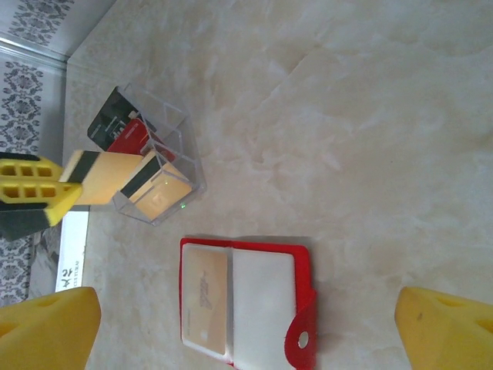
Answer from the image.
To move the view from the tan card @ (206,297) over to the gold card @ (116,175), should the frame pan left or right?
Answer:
Left
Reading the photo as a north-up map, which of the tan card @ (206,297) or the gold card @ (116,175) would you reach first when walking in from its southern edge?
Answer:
The tan card
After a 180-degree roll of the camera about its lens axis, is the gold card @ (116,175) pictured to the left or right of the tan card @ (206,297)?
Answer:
Right
